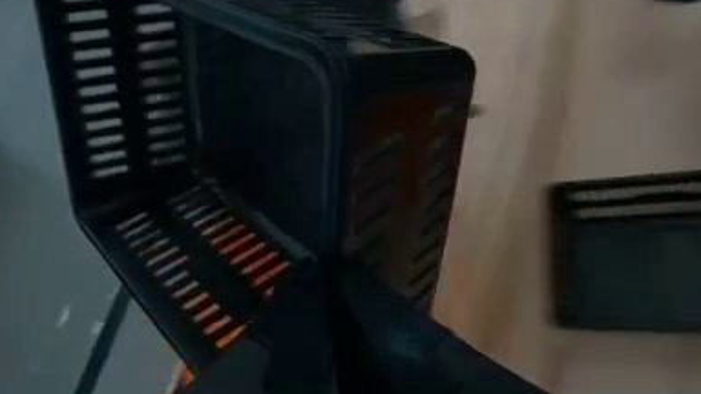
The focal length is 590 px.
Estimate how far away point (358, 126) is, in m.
0.11
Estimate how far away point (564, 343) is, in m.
0.46
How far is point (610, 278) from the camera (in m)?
0.46
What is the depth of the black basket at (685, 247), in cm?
46.0
